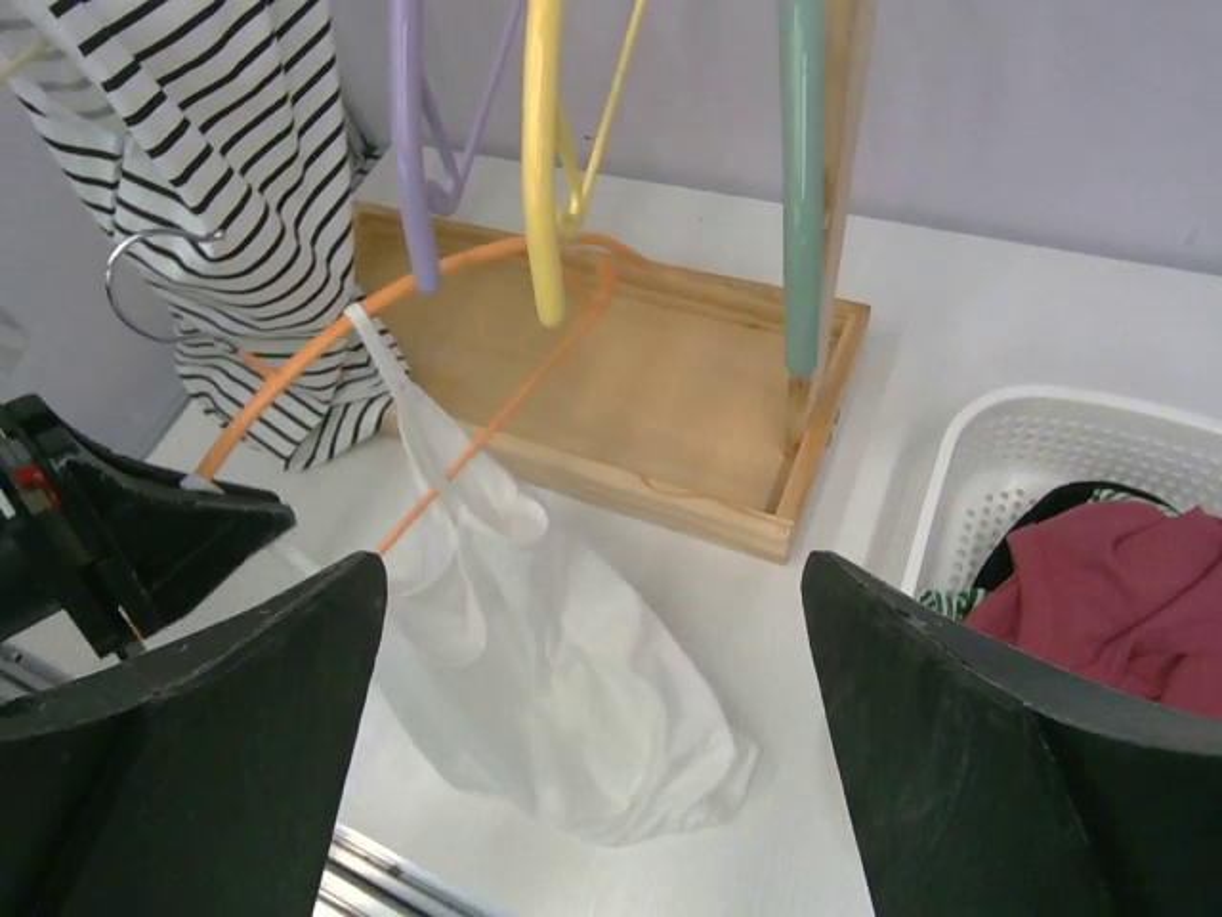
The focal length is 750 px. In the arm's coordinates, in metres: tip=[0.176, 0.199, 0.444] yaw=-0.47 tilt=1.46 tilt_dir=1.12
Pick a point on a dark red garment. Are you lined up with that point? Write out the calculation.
Dark red garment: pixel (1110, 597)
Spot straight below the gripper: (708, 840)
Offset right in the image ≈ 0.260 m
Offset up in the image ≈ 0.117 m
Image right, in the arm's axes = (cos(yaw), sin(yaw)) = (cos(-0.47), sin(-0.47)) = (0.892, -0.453)
Image up, in the arm's axes = (-sin(yaw), cos(yaw)) = (0.453, 0.892)
Move = offset right × image right + offset up × image up = 0.260 × (0.892, -0.453) + 0.117 × (0.453, 0.892) = (0.285, -0.013) m
Target = tip + move = (0.176, 0.199) + (0.285, -0.013) = (0.461, 0.186) m
Length of the move = √(0.285² + (-0.013)²) = 0.285 m
Lined up (within 0.02 m)? 0.285 ≥ 0.02, so no
